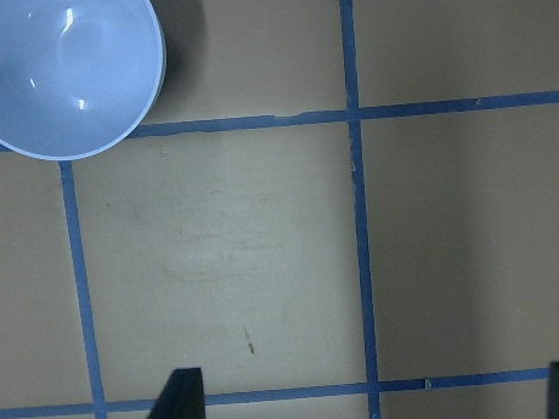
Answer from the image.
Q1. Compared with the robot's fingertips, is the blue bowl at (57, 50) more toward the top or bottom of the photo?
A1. Top.

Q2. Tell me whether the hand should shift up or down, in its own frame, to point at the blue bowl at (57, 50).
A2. Up.

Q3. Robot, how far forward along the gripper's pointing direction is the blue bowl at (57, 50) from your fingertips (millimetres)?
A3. Roughly 296 millimetres.

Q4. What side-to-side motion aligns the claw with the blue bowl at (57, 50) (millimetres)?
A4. Left 227 millimetres.

